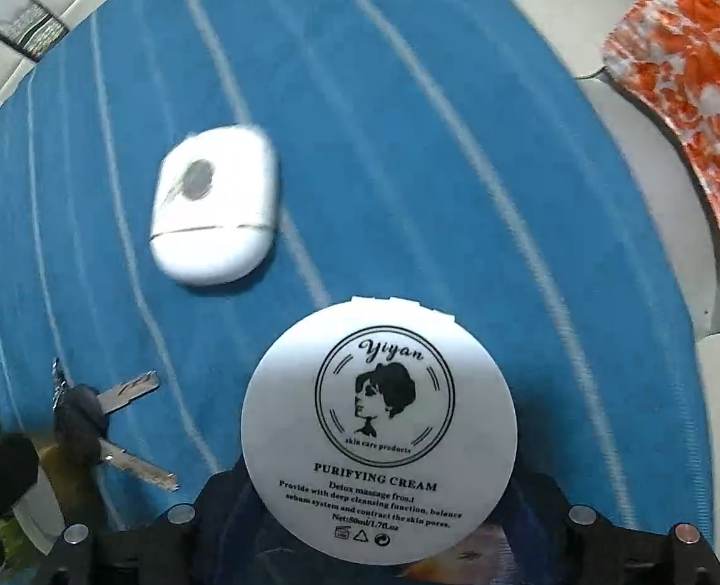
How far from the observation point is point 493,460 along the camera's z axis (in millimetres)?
80

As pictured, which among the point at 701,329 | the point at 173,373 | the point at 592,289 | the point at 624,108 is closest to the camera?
the point at 592,289

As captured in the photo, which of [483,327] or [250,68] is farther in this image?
[250,68]

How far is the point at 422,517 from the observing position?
79 millimetres

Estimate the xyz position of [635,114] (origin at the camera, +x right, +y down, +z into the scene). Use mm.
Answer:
(363, -256, 381)

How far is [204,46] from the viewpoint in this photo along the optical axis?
0.477ft

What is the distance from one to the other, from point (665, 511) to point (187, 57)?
28.5 centimetres

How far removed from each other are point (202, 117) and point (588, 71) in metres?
0.52

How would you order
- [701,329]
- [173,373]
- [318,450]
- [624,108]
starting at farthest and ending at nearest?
1. [624,108]
2. [701,329]
3. [173,373]
4. [318,450]

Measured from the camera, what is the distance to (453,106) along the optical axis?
0.12m

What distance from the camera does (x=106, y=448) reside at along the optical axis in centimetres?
13.3

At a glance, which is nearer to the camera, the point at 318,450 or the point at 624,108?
the point at 318,450

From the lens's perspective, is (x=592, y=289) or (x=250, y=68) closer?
(x=592, y=289)

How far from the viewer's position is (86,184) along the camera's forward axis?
0.15 meters

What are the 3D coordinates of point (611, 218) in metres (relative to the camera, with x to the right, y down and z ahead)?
(0.085, -0.028, 0.111)

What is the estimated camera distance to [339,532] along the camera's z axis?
3.16 inches

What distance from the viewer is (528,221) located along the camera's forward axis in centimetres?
11.6

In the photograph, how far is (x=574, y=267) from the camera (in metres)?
0.11

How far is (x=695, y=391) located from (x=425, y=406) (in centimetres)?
11.1

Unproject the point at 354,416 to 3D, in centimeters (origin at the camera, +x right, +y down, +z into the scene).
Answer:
(-0.1, 2.8, 8.3)

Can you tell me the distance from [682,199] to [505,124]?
1.454ft

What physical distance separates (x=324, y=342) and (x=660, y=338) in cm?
11.4

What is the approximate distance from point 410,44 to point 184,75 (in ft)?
0.33
